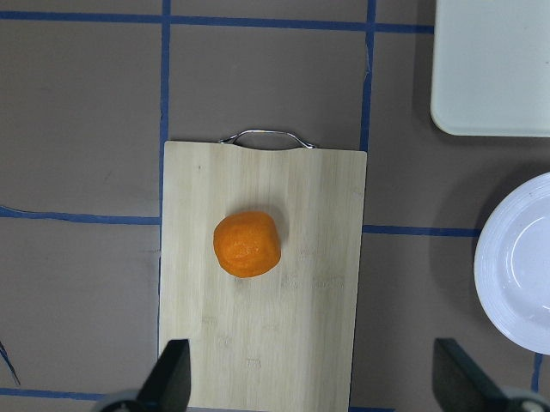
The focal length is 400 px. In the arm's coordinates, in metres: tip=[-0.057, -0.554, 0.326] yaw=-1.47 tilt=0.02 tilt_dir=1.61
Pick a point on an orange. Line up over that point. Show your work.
Orange: pixel (247, 246)
Going straight down, the gripper lands at: (293, 226)
Offset right in the picture ≈ -0.050 m
Offset up in the picture ≈ -0.011 m
Picture right, in the arm's axes = (cos(yaw), sin(yaw)) = (cos(-1.47), sin(-1.47)) = (0.101, -0.995)
Picture up, in the arm's axes = (-sin(yaw), cos(yaw)) = (0.995, 0.101)
Move = offset right × picture right + offset up × picture up = -0.050 × (0.101, -0.995) + (-0.011) × (0.995, 0.101) = (-0.016, 0.049) m
New position = tip + move = (-0.057, -0.554) + (-0.016, 0.049) = (-0.073, -0.505) m
Distance to move = √((-0.016)² + 0.049²) = 0.052 m
Lined up to begin with (within 0.02 m)? 0.052 ≥ 0.02, so no
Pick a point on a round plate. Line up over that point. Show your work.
Round plate: pixel (512, 251)
Going straight down, the gripper lands at: (293, 226)
Offset right in the picture ≈ 0.268 m
Offset up in the picture ≈ -0.031 m
Picture right, in the arm's axes = (cos(yaw), sin(yaw)) = (cos(-1.47), sin(-1.47)) = (0.101, -0.995)
Picture up, in the arm's axes = (-sin(yaw), cos(yaw)) = (0.995, 0.101)
Move = offset right × picture right + offset up × picture up = 0.268 × (0.101, -0.995) + (-0.031) × (0.995, 0.101) = (-0.004, -0.270) m
New position = tip + move = (-0.057, -0.554) + (-0.004, -0.270) = (-0.061, -0.824) m
Distance to move = √((-0.004)² + (-0.270)²) = 0.270 m
Lined up to begin with (within 0.02 m)? 0.270 ≥ 0.02, so no
